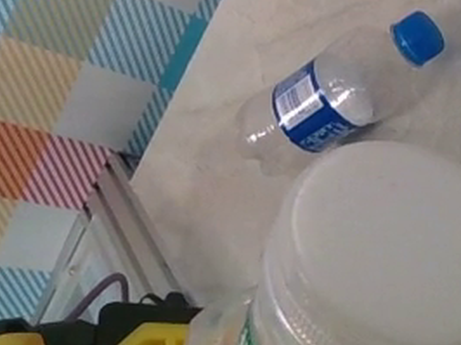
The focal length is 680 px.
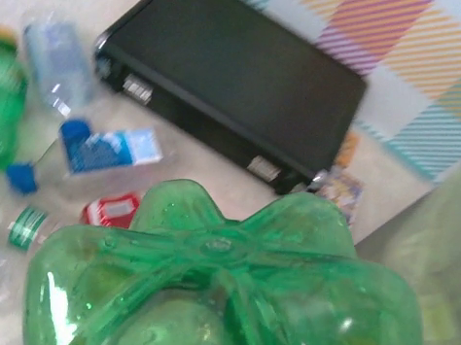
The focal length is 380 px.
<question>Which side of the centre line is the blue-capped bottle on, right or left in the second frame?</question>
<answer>Left.</answer>
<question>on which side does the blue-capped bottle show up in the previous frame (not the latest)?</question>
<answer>Right.</answer>
